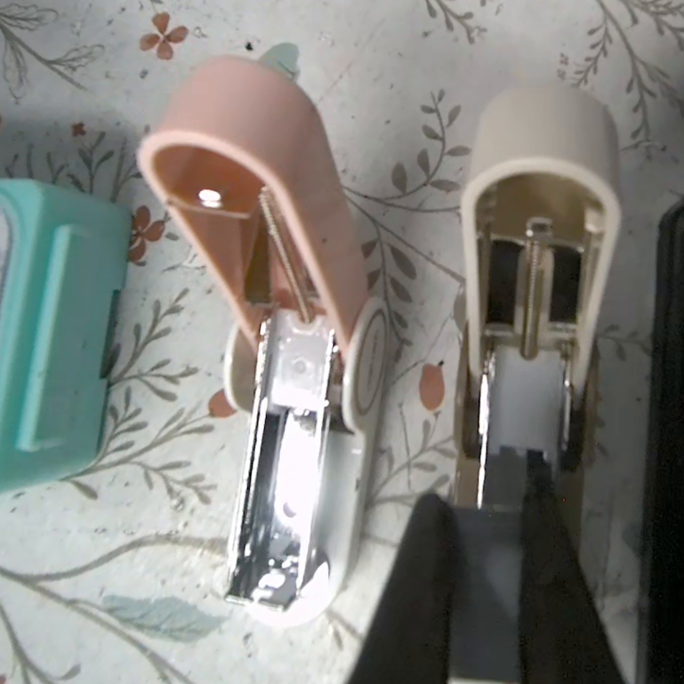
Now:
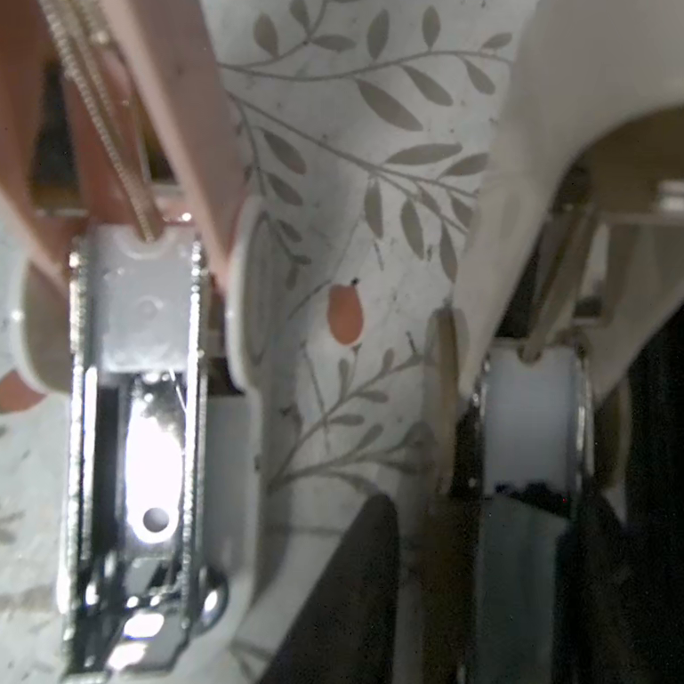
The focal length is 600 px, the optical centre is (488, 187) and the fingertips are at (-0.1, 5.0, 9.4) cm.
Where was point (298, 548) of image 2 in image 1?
[379, 554]
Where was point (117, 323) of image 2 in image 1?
[282, 373]
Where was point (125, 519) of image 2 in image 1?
[273, 504]
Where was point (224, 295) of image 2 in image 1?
[344, 365]
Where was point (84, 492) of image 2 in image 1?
[251, 479]
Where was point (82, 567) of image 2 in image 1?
[244, 529]
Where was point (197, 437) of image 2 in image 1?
[320, 458]
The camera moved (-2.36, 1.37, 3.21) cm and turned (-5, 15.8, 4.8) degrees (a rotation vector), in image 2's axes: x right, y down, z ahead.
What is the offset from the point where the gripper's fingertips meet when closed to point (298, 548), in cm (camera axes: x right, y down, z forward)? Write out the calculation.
Same point in image 1: (379, 554)
Lens distortion: small
Without the rotation = (379, 554) rotated by (5, -15.8, -4.8) degrees = (237, 527)
Shift in x = 237 - 298 = -61 px
Pixels from centre = 237 - 488 = -251 px
Depth = (focal length * move right - pixels from centre * move ahead) / shift = (600 * (-2.36) - (-251) * 3.21) / (-61) = (-1416 - (-805.71)) / (-61) = -610.29 / (-61) = 10.0 cm
Right of the camera: about -3.2 cm
Down from the camera: about 5.6 cm
From the fingertips = (right, down, depth) - fingertips = (-3.2, 5.6, 10.0) - (-0.1, 5.0, 9.4) = (-3.1, 0.6, 0.6) cm
Is that point where the fingertips would close? maybe
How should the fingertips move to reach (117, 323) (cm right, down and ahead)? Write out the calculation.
Same point in image 1: (282, 373)
Lens distortion: small, but non-square pixels can throw off triangulation
Depth: about 7.8 cm
Right of the camera = (x - centre x) * depth / focal length = (117 - 488) * 7.8 / 600 = -4.8 cm
Down from the camera = (y - centre y) * depth / focal length = (323 - 187) * 7.8 / 600 = 1.8 cm
From the fingertips = (right, down, depth) - fingertips = (-4.8, 1.8, 7.8) - (-0.1, 5.0, 9.4) = (-4.7, -3.2, -1.6) cm
Is that point where the fingertips would close? no
